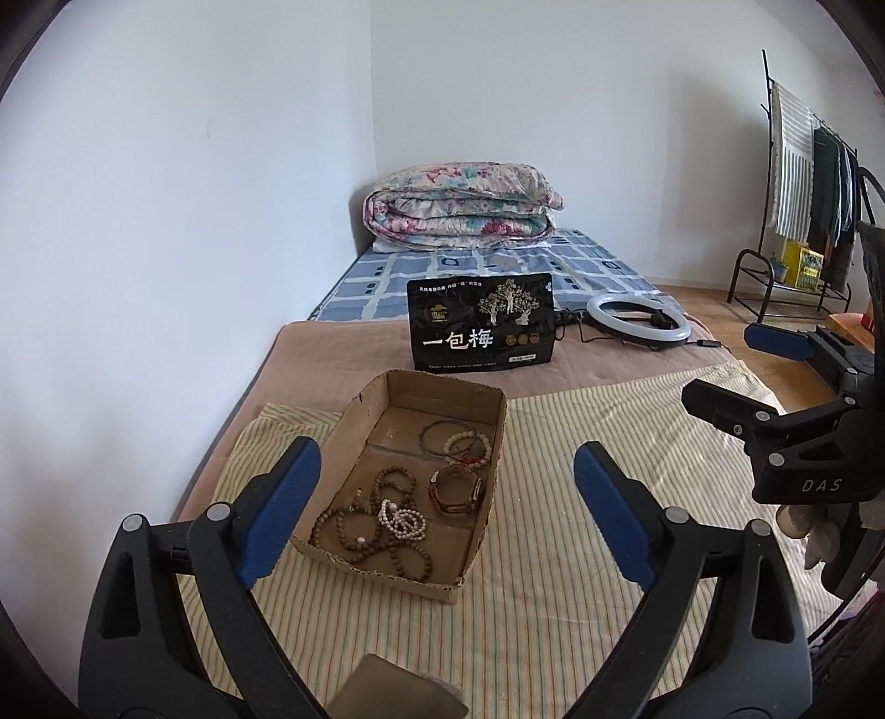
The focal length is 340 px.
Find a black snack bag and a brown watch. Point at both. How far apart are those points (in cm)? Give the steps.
Black snack bag: pixel (468, 323), depth ≈ 53.9 cm
Brown watch: pixel (453, 473), depth ≈ 36.6 cm
Gap in the image plane ≈ 18.2 cm
Depth gap = 53.9 − 36.6 = 17.3 cm
Distance = √(gap in the image plane² + depth gap²) = √(18.2² + 17.3²) = 25.1 cm
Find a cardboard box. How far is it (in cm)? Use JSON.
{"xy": [376, 433], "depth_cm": 42.3}
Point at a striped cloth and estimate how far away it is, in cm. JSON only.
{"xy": [542, 610], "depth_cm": 23.1}
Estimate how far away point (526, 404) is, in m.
0.477
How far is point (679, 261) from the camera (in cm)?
172.3
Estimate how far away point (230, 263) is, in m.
0.476
